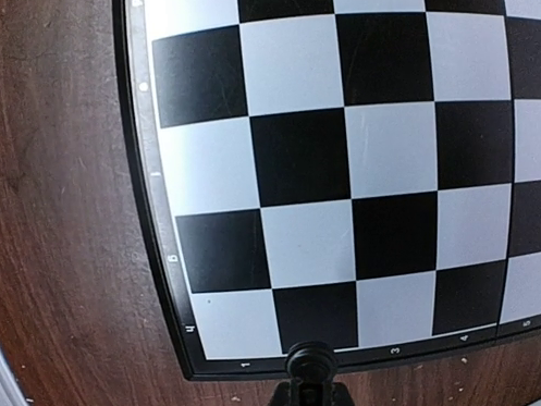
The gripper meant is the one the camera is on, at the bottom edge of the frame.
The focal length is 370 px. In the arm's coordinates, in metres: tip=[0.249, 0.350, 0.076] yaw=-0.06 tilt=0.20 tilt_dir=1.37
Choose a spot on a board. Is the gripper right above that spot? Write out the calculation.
Board: pixel (386, 151)
Going straight down, the gripper lands at: (309, 400)
Gap right in the image ≈ 0.028 m
Gap up in the image ≈ 0.064 m
Image right, in the arm's axes = (cos(yaw), sin(yaw)) = (cos(-0.06), sin(-0.06)) = (0.998, -0.060)
Image up, in the arm's axes = (-sin(yaw), cos(yaw)) = (0.060, 0.998)
Move = gap right × image right + gap up × image up = 0.028 × (0.998, -0.060) + 0.064 × (0.060, 0.998) = (0.032, 0.062) m
New position = tip + move = (0.249, 0.350) + (0.032, 0.062) = (0.281, 0.412) m
Distance to move = √(0.032² + 0.062²) = 0.070 m
Lined up (within 0.02 m)? 0.070 ≥ 0.02, so no
